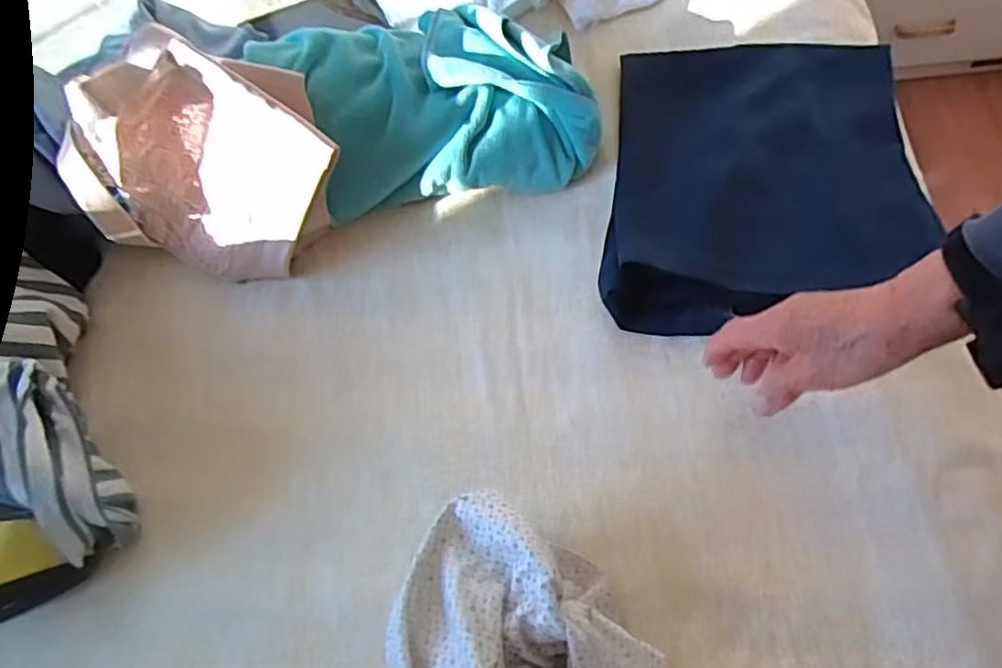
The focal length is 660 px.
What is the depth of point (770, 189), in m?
0.606
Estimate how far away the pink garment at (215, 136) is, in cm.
55.2
